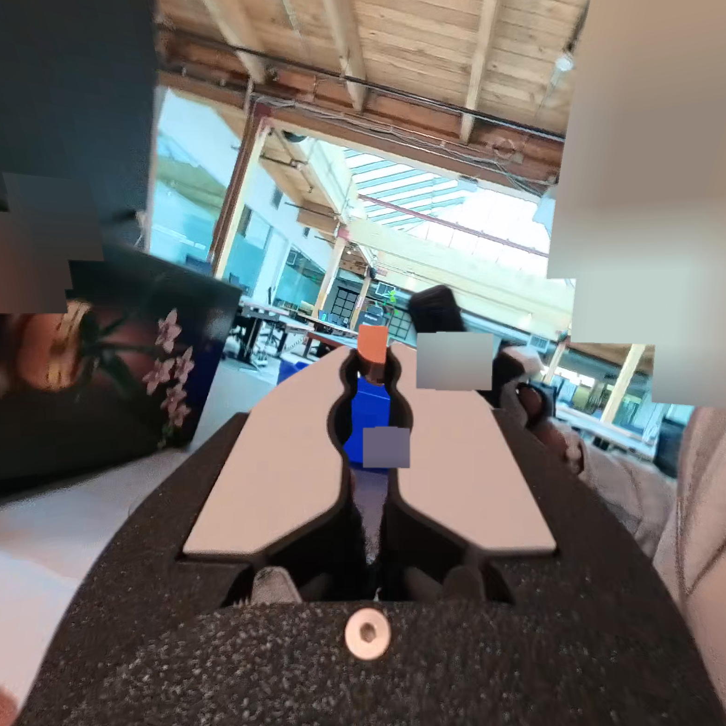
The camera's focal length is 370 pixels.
**Question:** From the timber plank ceiling @ (405, 16), how far is the surface at (328, 496)? Report lengths in centimetres. Format: JSON
**Answer:** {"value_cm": 426.5}

**Question:** In three-dimensional space, how far apart are the surface at (276, 29) and the surface at (538, 173)? Report lengths in centimetres. Format: JSON
**Answer:** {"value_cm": 299.0}

**Question:** Tell me the distance between the camera and the surface at (11, 151). Report lengths in centimetres. Format: JSON
**Answer:** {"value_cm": 30.4}

**Question:** Looking at this photo, what's the depth of the surface at (328, 496)? Report lengths in centimetres. Format: JSON
**Answer:** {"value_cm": 7.2}

**Question:** Depth to the timber plank ceiling @ (405, 16), please. Report lengths in centimetres. Format: JSON
**Answer:** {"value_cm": 319.9}

**Question:** Of the surface at (538, 173) and the surface at (445, 475), which one is farther from the camera? Format: JSON
**Answer:** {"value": "surface at (538, 173)"}

**Question:** the depth at the surface at (276, 29)? Report lengths in centimetres. Format: JSON
**Answer:** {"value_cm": 385.4}

**Question:** what depth is the surface at (28, 441) at
Report lengths in centimetres. Format: JSON
**Answer:** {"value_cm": 25.2}

